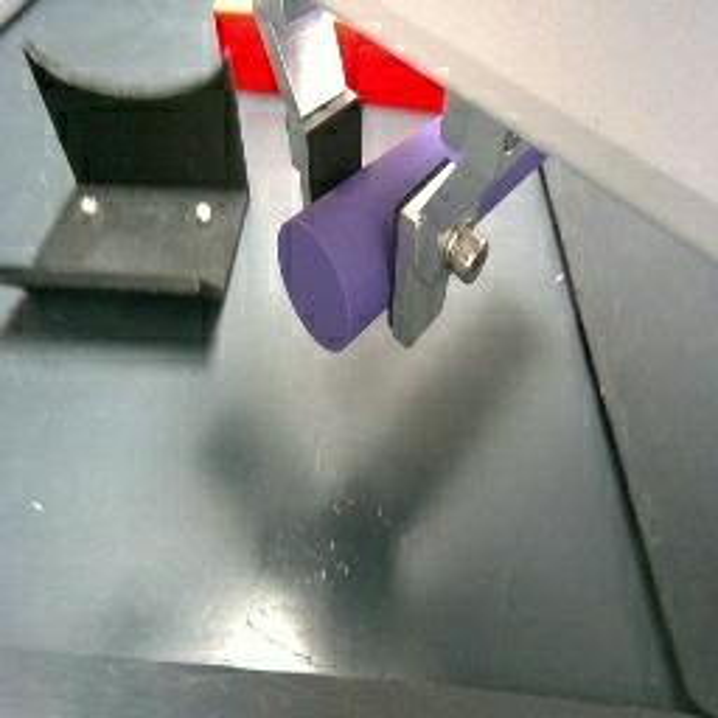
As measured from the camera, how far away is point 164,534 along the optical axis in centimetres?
18.9

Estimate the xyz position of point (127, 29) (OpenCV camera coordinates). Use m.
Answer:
(-0.225, -0.249, 0.436)

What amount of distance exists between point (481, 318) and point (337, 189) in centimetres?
14.0

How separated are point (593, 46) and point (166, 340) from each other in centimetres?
23.0

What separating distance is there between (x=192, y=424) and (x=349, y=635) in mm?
106

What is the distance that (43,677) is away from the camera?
0.492ft

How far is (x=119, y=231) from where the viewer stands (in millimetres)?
275

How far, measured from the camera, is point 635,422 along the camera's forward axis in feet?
0.658

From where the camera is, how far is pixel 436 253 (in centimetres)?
11.7

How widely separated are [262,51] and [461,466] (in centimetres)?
29.8

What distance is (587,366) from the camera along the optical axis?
236 millimetres

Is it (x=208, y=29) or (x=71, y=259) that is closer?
(x=71, y=259)

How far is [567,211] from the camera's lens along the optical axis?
280 millimetres

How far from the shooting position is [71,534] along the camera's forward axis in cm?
18.9

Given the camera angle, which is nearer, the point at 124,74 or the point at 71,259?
the point at 71,259

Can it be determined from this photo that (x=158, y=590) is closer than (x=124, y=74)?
Yes

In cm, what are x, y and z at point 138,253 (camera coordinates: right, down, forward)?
(-12.9, -4.8, 26.5)

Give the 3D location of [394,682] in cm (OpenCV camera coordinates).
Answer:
(1.5, 8.6, 15.3)

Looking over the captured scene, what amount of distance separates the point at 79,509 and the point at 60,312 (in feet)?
0.333

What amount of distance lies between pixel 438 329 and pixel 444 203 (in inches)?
5.61

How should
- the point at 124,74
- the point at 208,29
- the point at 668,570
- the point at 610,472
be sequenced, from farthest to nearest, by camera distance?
1. the point at 208,29
2. the point at 124,74
3. the point at 610,472
4. the point at 668,570

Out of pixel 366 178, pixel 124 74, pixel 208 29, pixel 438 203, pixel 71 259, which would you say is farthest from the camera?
pixel 208 29

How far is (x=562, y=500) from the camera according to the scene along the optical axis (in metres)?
0.199
